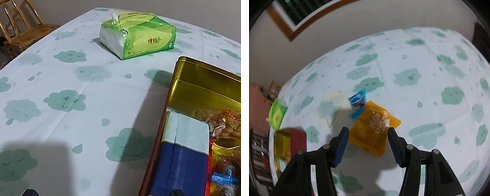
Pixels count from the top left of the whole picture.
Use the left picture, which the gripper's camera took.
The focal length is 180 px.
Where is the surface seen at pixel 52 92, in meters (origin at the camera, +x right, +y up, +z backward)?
(-0.106, 0.011, -0.274)

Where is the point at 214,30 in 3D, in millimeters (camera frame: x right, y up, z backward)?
(623, 483, -1063)

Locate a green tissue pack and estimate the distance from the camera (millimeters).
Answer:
(137,35), 333 millimeters

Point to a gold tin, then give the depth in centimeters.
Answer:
[220, 80], 26.7 centimeters

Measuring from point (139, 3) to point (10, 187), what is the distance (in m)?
1.289

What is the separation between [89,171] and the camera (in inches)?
7.13

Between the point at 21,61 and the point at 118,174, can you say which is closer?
the point at 118,174

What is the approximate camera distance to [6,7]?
1.144 meters

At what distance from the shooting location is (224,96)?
281 mm

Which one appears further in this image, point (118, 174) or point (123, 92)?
point (123, 92)

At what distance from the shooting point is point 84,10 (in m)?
1.321

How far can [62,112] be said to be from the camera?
24.4cm

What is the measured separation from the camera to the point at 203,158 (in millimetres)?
165

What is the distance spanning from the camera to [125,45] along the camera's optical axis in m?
0.324

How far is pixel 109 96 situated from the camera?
0.880ft

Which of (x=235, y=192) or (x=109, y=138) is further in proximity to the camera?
(x=109, y=138)

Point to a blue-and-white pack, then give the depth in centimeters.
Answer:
(181,160), 16.2 centimeters

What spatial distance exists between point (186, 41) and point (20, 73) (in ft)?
1.282

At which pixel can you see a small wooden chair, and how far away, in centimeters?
[18,19], 126.7 centimeters

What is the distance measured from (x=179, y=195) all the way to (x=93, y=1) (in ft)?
4.697

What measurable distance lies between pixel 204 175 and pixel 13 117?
25.8 centimetres
